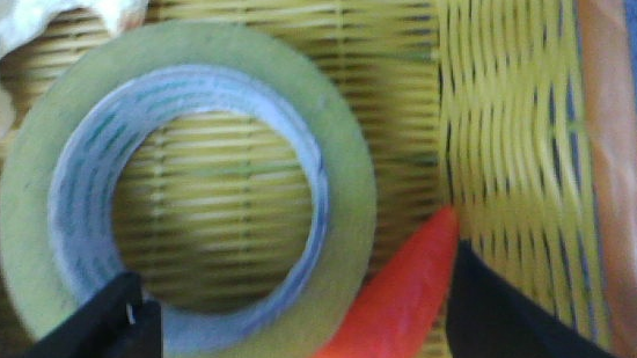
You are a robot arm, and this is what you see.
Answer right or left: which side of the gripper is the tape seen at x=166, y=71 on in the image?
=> left
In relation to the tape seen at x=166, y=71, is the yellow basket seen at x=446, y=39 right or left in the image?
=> right
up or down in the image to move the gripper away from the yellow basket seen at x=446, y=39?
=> down
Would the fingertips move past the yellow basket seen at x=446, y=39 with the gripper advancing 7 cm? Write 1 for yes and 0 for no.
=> 0
